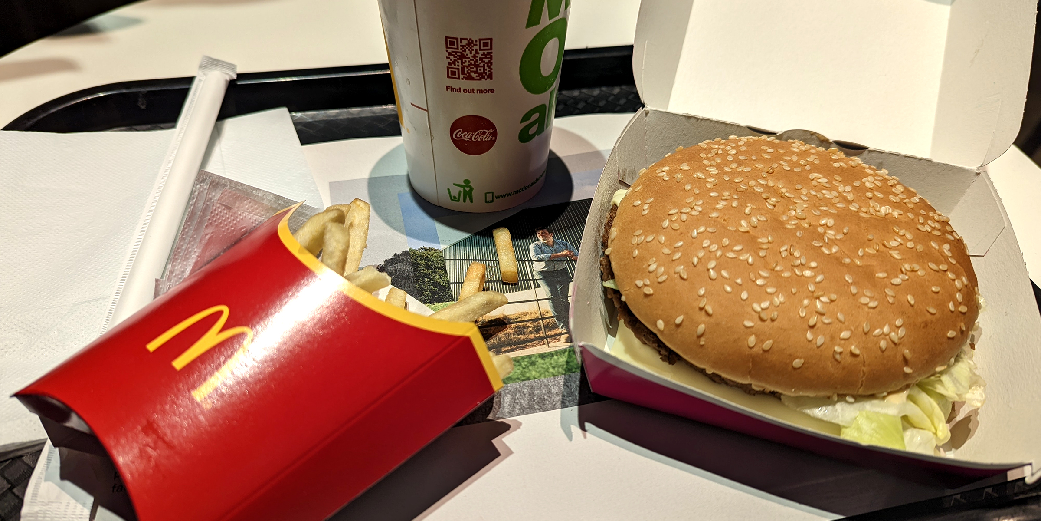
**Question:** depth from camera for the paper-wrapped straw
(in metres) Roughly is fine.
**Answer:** ~0.25 m

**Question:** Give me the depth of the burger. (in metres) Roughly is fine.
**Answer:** ~0.20 m

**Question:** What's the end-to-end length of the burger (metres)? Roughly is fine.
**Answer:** ~0.13 m

